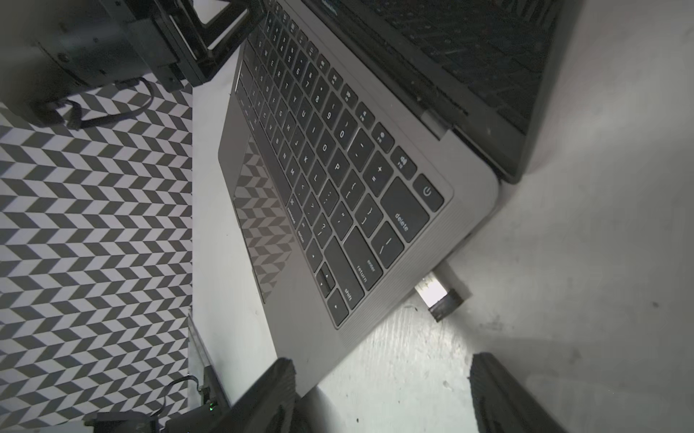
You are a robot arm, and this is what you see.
From the camera's view, which way, left or right, would the laptop at (x=469, y=195) need to slide to meet the gripper?
left

Which thirds line could the laptop at (x=469, y=195) reach without crossing the centre of the frame: left or right?
right

